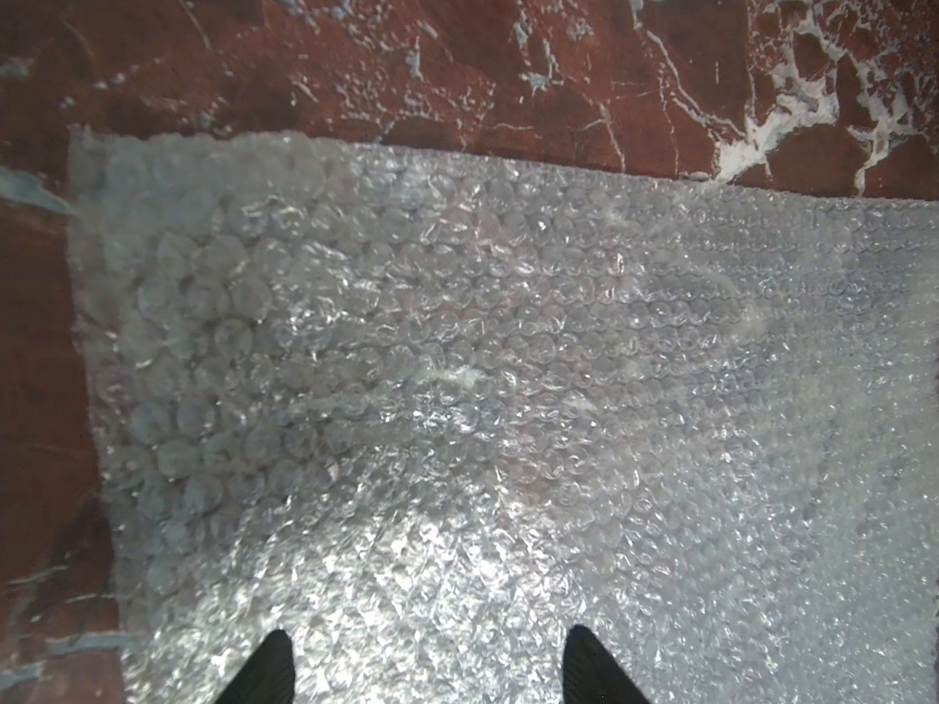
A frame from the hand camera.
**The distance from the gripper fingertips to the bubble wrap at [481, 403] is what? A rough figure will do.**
8 cm

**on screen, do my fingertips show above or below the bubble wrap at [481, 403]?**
below

